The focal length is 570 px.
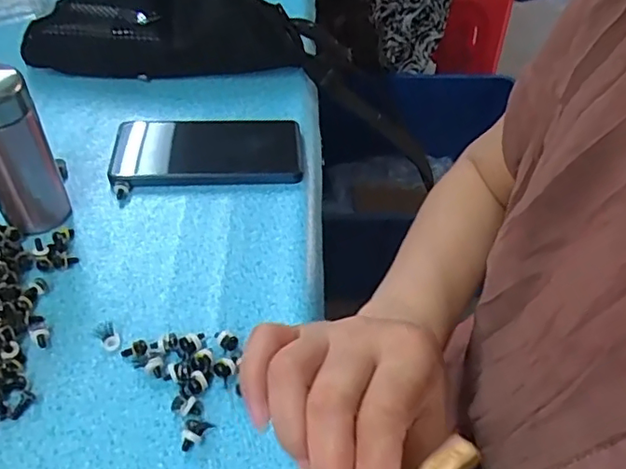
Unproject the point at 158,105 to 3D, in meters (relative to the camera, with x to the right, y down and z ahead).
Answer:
(-0.158, -0.131, 0.580)

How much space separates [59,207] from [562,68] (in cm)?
38.0

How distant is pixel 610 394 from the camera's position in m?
0.245

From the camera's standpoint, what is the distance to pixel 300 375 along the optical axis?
0.235 metres

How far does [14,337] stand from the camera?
38.4 cm

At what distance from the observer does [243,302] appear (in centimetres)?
42.1

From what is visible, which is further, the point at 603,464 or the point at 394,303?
the point at 394,303

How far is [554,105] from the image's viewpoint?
315 mm

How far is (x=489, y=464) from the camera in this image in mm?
285

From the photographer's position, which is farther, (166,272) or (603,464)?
(166,272)

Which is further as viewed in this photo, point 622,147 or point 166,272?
point 166,272

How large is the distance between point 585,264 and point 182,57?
454 mm

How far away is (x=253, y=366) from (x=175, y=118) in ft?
1.168

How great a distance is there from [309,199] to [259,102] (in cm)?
13.4

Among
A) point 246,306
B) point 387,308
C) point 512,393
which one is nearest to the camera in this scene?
point 512,393

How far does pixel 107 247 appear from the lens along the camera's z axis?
0.448m

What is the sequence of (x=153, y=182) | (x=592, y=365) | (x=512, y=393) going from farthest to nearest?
(x=153, y=182) → (x=512, y=393) → (x=592, y=365)

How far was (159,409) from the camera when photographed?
1.195ft

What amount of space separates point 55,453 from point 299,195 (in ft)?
0.877

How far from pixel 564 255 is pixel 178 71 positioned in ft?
1.471

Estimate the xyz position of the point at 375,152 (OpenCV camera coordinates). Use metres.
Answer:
(0.181, -0.239, 1.656)

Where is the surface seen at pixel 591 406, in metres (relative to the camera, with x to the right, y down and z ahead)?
(0.120, 0.074, 0.250)

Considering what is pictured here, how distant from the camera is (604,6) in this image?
0.870ft
